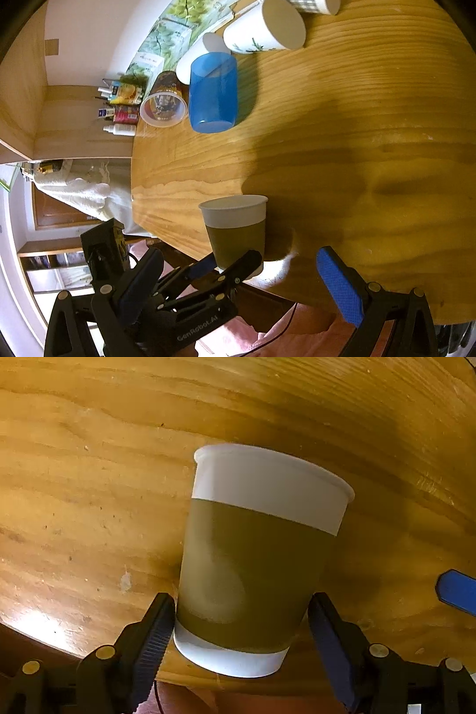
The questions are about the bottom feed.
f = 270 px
A straight line from the olive paper cup @ (254,560) to the wooden table @ (18,454) would be 15.4 cm long.
The breadth of the olive paper cup @ (254,560) is about 5.2 cm.
The photo places the olive paper cup @ (254,560) at a depth of 8.7 cm.
